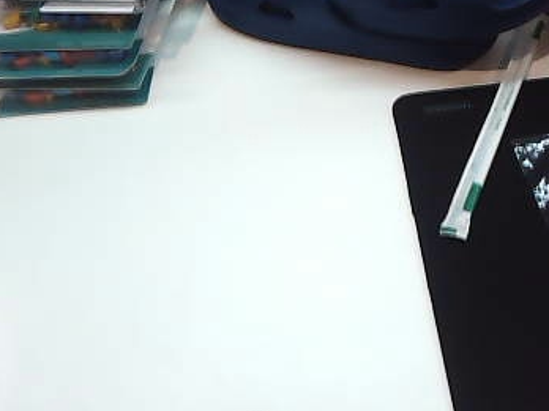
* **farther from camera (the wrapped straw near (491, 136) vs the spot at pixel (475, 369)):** the wrapped straw near (491, 136)
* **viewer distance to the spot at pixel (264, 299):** 46.2 cm
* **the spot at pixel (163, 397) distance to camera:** 43.0 cm
